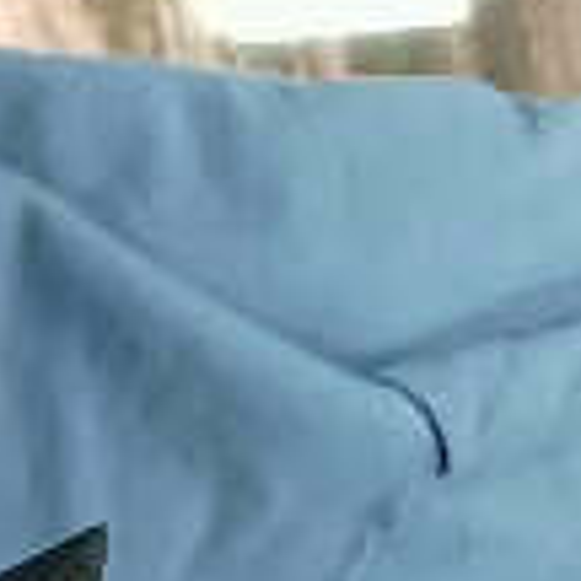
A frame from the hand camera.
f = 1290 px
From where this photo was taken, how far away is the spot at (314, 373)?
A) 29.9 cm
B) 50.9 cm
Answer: A
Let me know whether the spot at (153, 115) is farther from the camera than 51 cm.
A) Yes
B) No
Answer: B
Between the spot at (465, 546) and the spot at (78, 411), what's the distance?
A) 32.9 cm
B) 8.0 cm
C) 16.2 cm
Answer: C
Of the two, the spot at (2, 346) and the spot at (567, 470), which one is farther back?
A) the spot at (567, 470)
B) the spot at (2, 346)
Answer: A
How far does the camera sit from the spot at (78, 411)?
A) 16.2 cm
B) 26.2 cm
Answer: B
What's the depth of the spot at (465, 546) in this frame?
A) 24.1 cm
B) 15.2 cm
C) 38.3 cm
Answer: C
